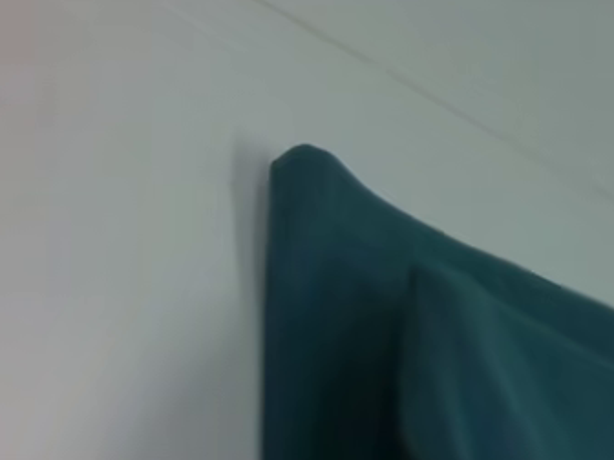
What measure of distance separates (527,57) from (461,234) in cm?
15.2

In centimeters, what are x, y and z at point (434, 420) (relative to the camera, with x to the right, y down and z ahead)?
(3.4, 5.1, 29.5)

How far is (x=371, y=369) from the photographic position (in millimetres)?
303

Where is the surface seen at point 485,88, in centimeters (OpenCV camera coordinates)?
(7.2, -5.7, 44.9)

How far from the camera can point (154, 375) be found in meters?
0.259

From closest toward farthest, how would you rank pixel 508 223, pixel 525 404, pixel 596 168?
pixel 525 404
pixel 508 223
pixel 596 168

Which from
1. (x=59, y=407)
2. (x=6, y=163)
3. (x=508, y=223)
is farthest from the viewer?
(x=508, y=223)

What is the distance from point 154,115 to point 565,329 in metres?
0.154

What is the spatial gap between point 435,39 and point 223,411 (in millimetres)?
235

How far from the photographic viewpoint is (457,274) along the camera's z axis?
35.0 cm

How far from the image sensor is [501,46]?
0.484m

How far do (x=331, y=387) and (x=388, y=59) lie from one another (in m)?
0.168

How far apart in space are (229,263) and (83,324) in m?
0.052

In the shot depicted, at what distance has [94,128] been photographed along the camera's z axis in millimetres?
302

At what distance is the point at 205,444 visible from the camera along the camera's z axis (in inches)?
10.01

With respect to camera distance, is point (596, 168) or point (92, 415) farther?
point (596, 168)

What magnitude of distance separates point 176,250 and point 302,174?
0.207 ft

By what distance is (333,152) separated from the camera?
1.178ft

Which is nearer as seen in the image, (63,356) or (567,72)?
(63,356)

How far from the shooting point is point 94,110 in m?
0.306

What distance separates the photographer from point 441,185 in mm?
384

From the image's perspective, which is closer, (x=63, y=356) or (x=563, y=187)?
(x=63, y=356)

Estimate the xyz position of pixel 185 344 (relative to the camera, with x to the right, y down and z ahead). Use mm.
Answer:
(-29, 28, 270)
